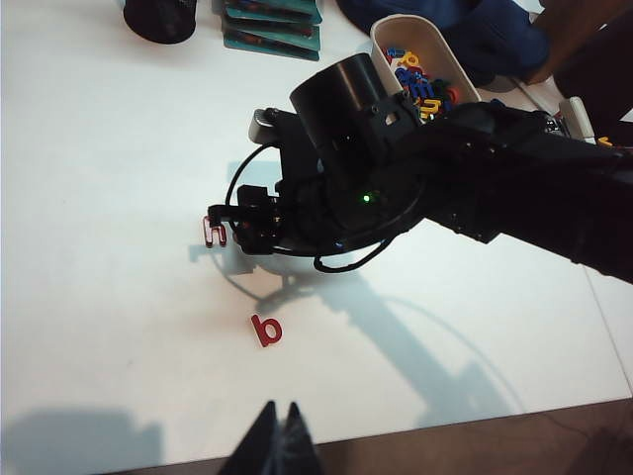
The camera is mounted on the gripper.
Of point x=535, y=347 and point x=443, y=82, point x=535, y=347 is lower.
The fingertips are 0.327 m off the table.
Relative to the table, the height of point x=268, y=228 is 0.099 m.
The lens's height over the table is 0.426 m.
